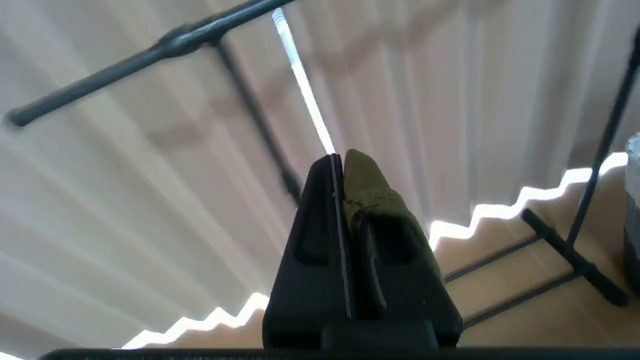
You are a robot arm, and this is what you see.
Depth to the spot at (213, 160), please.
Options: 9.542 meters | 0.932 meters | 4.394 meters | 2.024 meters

0.932 meters

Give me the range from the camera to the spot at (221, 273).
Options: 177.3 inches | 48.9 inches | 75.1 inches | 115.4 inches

48.9 inches

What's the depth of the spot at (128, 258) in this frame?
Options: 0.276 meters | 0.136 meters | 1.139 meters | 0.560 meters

1.139 meters

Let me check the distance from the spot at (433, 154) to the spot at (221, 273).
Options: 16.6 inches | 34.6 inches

34.6 inches

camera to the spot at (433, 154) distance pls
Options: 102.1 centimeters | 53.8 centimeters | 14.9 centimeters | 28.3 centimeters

102.1 centimeters

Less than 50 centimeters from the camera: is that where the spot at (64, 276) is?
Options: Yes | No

No

